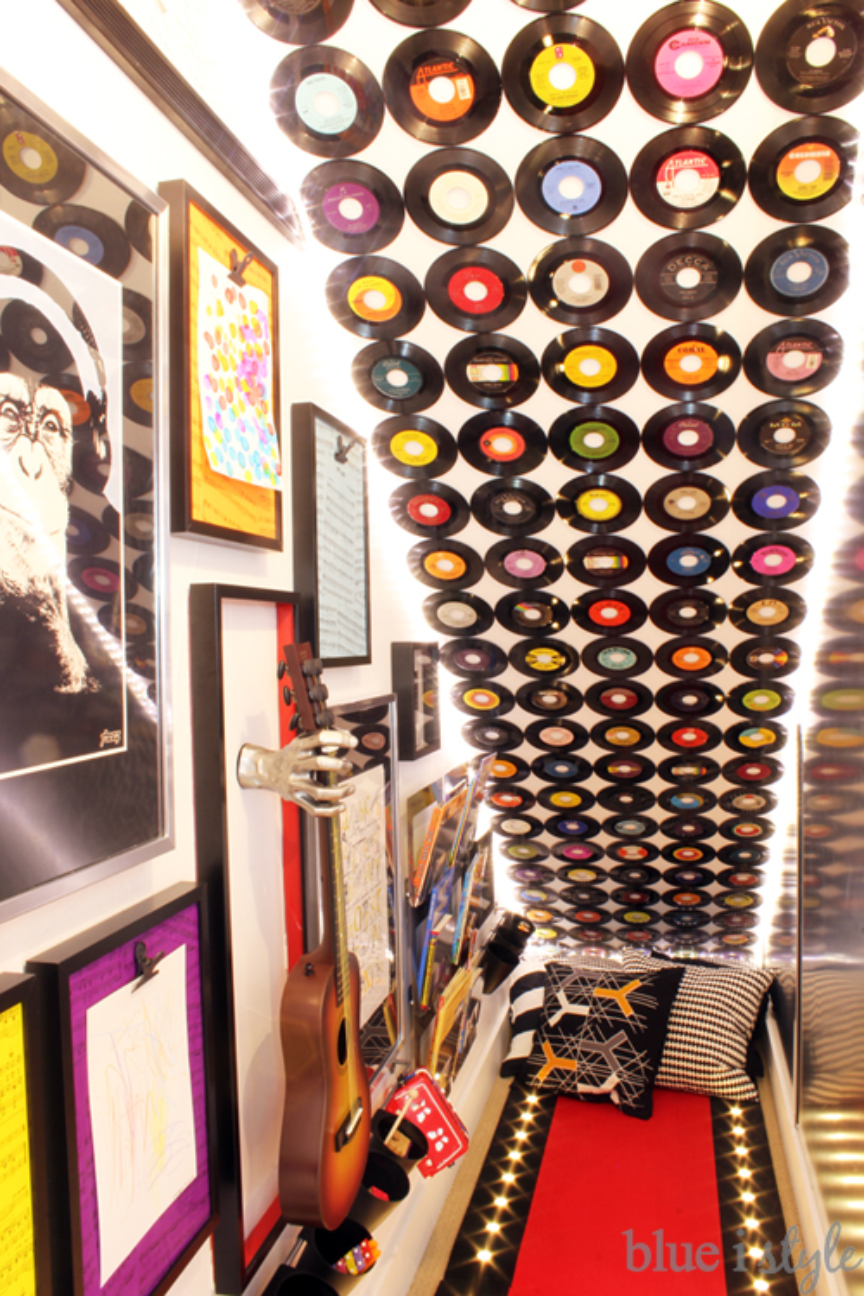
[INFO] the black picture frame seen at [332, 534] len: 0.43m
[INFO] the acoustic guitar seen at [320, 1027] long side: 0.77m
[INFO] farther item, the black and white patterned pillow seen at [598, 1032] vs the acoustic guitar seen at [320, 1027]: the black and white patterned pillow
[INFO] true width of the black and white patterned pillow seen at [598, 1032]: 0.44m
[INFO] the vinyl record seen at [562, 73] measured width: 0.17m
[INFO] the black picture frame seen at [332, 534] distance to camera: 1.45m
